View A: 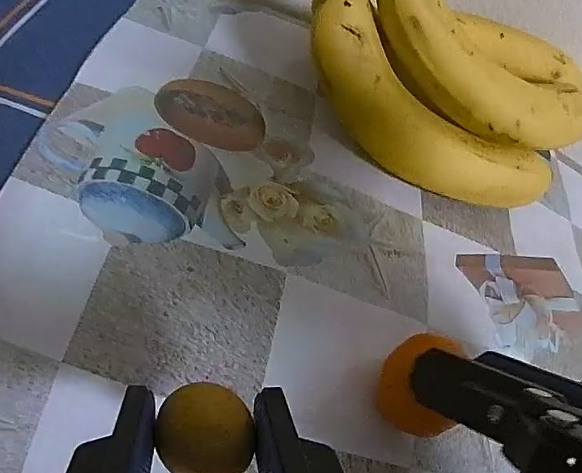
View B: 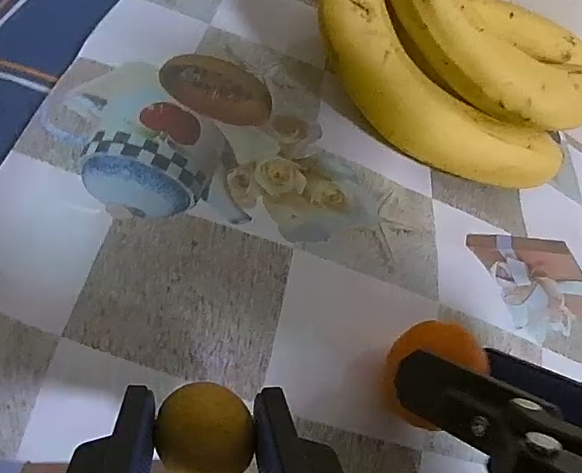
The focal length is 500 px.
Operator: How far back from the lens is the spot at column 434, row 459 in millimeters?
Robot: 167 millimetres
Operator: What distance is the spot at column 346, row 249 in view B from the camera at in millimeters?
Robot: 199 millimetres
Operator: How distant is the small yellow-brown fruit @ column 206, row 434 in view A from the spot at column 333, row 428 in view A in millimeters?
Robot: 78 millimetres
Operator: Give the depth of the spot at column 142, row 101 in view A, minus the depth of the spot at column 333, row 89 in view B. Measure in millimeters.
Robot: -38 millimetres
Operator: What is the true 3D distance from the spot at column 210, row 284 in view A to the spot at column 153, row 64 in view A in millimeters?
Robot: 122 millimetres
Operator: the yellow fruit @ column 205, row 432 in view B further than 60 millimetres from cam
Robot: Yep
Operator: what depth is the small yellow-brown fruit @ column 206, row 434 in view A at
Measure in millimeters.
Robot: 102 millimetres
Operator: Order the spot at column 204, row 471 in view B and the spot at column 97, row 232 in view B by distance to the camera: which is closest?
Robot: The spot at column 204, row 471 in view B
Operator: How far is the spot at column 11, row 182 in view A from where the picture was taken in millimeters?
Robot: 169 millimetres
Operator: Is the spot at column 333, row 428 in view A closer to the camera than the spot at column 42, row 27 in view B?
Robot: Yep
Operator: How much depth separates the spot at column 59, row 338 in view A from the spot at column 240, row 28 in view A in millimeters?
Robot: 129 millimetres
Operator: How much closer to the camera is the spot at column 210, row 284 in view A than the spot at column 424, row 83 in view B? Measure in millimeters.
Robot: 46 millimetres
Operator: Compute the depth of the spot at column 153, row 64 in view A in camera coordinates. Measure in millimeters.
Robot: 231 millimetres
